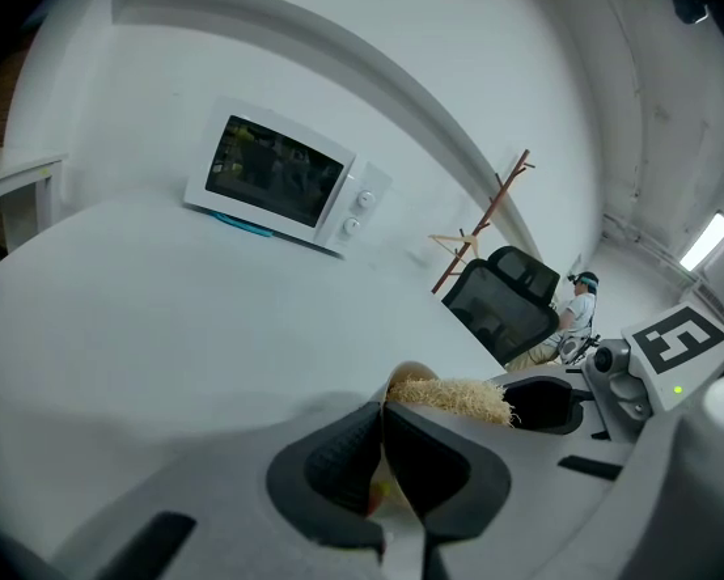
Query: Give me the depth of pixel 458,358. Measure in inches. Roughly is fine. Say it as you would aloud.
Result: Fifteen inches.
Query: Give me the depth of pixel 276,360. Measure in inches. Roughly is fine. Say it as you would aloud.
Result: Seven inches.
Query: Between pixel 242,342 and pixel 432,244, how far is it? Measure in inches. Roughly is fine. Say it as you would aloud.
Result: Fifty inches.
